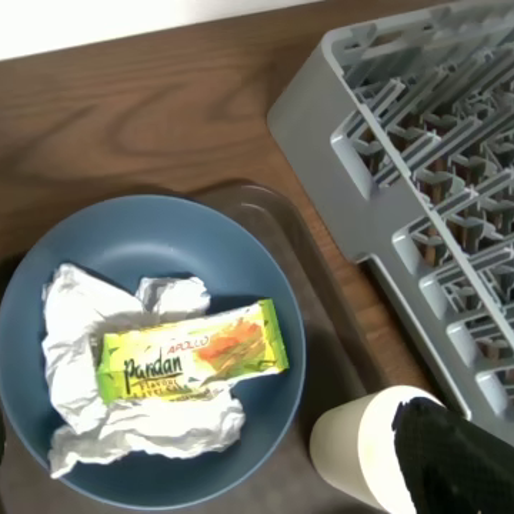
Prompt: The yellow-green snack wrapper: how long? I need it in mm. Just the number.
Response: 129

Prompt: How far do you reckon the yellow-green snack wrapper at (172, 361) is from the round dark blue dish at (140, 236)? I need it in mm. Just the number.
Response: 95

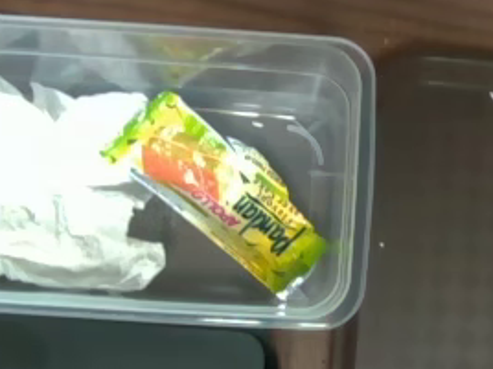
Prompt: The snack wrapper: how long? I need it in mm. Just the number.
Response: 131

